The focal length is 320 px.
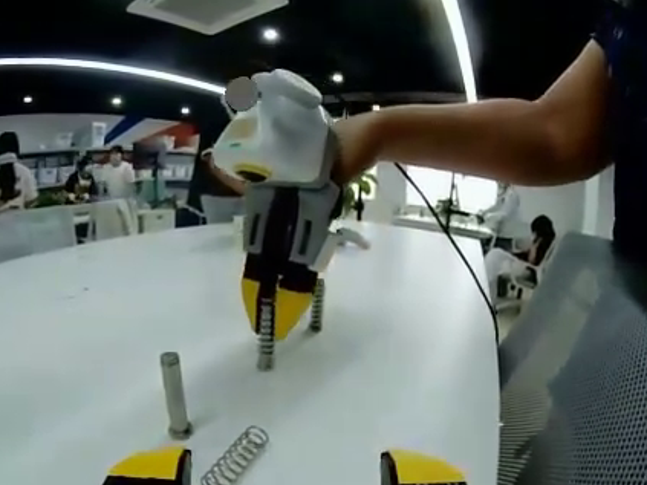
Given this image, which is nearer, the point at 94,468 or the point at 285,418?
the point at 94,468

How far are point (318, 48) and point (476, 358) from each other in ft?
13.60

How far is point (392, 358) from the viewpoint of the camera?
0.30 meters

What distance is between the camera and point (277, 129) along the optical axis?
0.646ft

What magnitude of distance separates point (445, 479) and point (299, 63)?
462.6cm

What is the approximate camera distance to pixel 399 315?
42.9 cm

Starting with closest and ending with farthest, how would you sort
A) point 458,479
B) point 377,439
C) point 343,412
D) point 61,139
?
point 458,479
point 377,439
point 343,412
point 61,139

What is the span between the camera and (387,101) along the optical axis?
187.28 inches

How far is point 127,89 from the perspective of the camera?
4015 mm

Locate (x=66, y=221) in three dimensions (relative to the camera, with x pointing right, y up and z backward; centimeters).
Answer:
(-99.1, 13.6, -97.6)

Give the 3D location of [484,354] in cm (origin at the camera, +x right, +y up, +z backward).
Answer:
(18.9, -12.0, -32.5)

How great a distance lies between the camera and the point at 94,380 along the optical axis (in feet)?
0.68

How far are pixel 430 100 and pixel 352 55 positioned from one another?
1415mm

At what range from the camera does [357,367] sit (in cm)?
28.1

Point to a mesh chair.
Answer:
(637, 430)

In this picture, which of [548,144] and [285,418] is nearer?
[285,418]

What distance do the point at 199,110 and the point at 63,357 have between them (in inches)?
220.93

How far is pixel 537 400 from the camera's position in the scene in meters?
0.22
